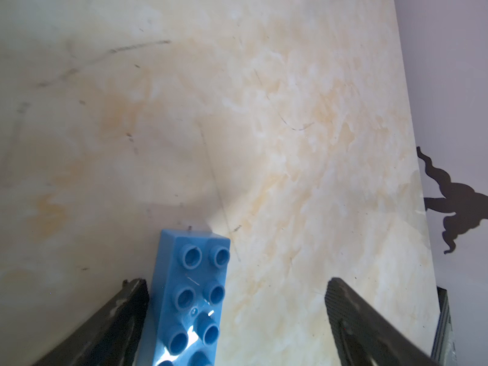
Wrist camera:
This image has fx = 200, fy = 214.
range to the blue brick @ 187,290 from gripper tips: 2.1 cm
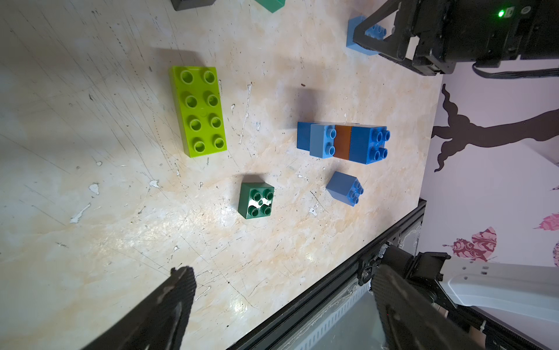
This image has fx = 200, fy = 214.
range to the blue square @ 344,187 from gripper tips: 21.6 cm
